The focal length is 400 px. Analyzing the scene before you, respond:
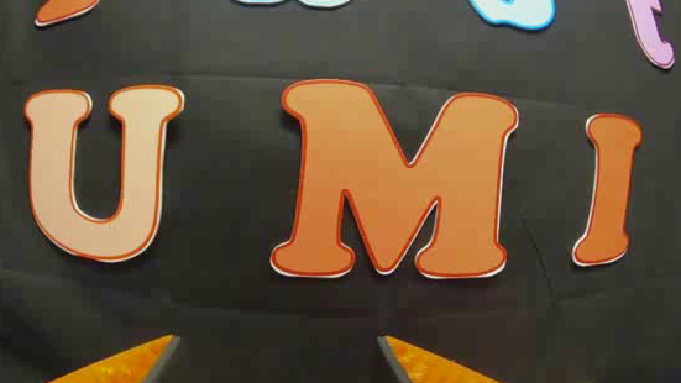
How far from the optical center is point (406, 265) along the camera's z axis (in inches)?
23.49

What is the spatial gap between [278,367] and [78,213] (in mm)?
452

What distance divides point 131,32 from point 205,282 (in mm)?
503

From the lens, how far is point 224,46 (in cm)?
57.2

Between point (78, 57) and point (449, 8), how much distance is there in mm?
673

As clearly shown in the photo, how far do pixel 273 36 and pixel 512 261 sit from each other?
0.563 metres

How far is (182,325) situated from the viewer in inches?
22.75

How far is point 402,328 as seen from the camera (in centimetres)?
60.8

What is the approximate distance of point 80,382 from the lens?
3.71 inches

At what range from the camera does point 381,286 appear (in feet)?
1.962

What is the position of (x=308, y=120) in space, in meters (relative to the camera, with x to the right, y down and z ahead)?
(-0.046, -0.118, 0.570)

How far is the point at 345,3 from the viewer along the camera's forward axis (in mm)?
590

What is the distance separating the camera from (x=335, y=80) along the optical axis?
0.575 meters

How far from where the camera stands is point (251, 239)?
1.901 ft

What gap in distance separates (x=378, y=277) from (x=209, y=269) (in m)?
0.262

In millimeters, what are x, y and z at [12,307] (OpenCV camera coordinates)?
(-615, 272, 538)

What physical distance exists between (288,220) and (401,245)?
0.174 meters

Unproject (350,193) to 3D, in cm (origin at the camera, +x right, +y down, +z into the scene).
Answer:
(1.5, 0.3, 57.8)
